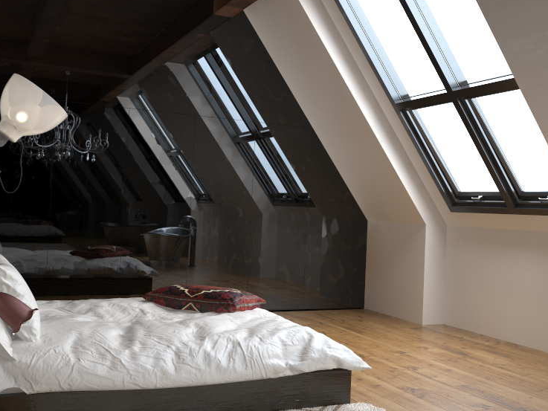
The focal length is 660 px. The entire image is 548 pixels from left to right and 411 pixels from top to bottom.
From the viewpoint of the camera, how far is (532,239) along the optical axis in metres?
5.62

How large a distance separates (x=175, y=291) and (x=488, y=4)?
2835mm

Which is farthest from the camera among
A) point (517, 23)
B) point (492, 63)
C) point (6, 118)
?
point (492, 63)

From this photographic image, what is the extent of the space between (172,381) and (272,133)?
13.5ft

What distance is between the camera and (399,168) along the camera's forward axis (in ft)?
21.1

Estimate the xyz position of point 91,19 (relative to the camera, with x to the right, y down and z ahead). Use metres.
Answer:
(-1.73, -1.76, 6.28)

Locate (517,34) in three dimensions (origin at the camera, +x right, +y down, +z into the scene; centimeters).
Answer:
(158, -111, 417)

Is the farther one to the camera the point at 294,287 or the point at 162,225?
the point at 294,287

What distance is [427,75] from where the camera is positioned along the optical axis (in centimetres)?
557

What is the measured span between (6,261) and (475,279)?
4.30 m

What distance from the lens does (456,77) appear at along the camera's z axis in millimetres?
5304

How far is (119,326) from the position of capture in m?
3.83

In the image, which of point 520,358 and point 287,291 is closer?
point 520,358

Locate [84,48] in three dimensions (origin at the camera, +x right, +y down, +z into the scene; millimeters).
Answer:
(-1787, -1482, 6259)

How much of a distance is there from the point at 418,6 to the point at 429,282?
2.79 meters

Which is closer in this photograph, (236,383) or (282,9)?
(236,383)

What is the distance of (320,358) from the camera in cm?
362

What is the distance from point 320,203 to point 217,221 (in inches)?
47.6

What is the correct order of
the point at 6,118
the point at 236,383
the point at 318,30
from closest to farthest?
the point at 6,118 → the point at 236,383 → the point at 318,30

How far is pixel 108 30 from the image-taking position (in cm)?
634

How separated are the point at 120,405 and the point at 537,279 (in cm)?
378

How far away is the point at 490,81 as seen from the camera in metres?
4.95

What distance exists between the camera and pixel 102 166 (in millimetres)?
6345
